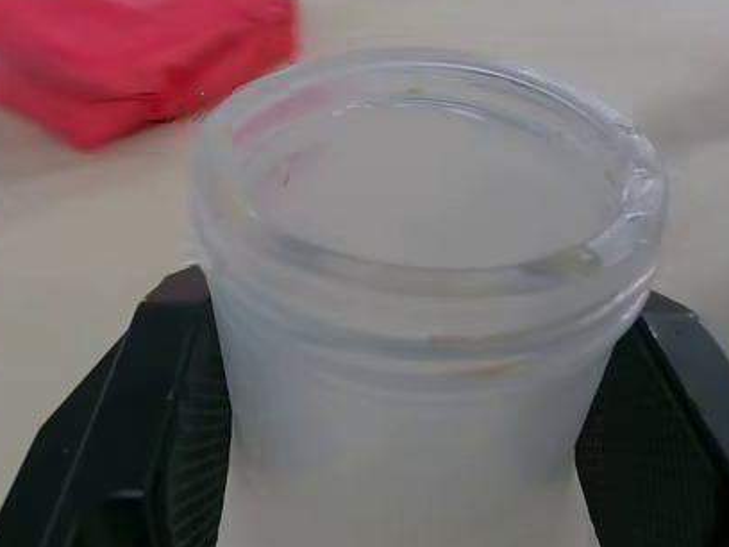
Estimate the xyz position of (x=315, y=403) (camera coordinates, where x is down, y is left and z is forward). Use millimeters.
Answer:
(13, 5, 69)

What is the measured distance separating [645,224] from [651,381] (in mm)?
15

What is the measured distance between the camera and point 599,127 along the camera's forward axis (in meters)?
0.081

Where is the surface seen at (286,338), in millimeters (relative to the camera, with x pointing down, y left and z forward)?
(6, 7, 65)

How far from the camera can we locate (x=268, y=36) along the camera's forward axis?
570 millimetres

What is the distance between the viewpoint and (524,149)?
0.269ft

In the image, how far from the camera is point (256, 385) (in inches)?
2.84

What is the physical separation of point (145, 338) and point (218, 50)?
19.77 inches

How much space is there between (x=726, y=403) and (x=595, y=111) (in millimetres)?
36

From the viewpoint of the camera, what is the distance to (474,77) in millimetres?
88

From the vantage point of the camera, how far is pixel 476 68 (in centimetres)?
8.9

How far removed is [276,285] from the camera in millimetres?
64

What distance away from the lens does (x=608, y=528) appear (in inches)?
2.91

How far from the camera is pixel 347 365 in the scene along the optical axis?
64 mm

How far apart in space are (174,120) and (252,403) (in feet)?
1.572

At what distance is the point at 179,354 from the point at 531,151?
0.045 m

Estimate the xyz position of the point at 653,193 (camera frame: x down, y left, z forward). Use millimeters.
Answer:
(-8, -30, 74)

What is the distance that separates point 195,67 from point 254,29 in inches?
2.74
